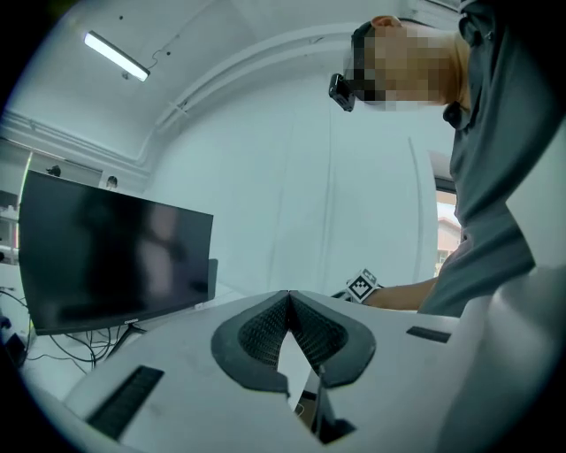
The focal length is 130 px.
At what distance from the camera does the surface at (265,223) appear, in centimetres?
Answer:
Approximately 84.1 centimetres.
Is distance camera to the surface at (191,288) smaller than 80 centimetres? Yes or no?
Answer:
Yes.
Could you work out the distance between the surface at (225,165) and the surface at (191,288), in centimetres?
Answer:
I'd say 104.0 centimetres.
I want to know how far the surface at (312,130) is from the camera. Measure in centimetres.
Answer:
Approximately 82.2 centimetres.
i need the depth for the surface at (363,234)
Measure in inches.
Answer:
Estimated at 24.8 inches.
